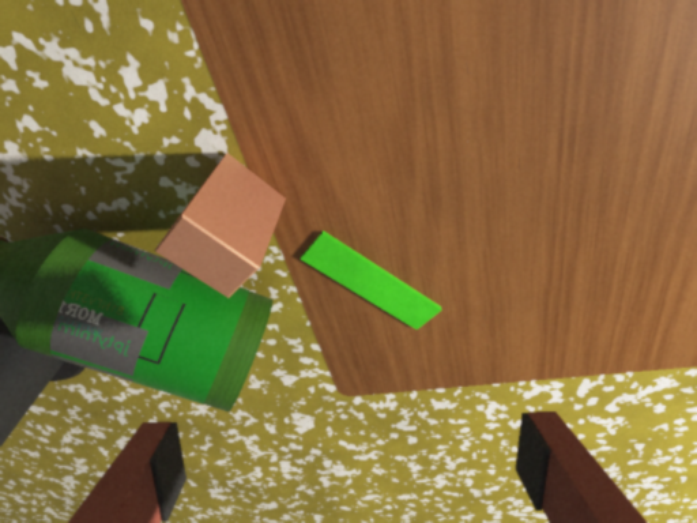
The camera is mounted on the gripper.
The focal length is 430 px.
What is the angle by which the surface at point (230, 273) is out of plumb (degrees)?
90
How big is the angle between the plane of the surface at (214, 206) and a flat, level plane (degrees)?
90
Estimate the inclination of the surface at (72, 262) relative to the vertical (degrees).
16
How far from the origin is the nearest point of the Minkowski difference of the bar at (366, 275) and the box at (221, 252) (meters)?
0.028
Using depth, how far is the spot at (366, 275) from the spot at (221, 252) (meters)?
0.101
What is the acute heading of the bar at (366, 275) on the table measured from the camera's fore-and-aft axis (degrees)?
58
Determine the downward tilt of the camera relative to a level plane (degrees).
53
